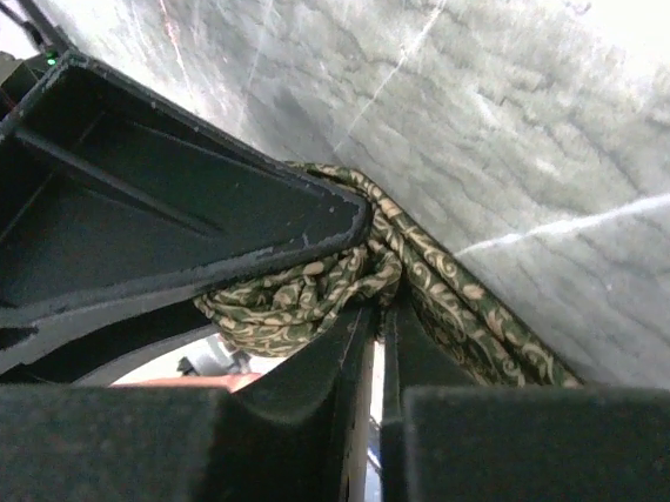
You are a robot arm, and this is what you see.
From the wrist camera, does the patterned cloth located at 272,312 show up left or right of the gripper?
left

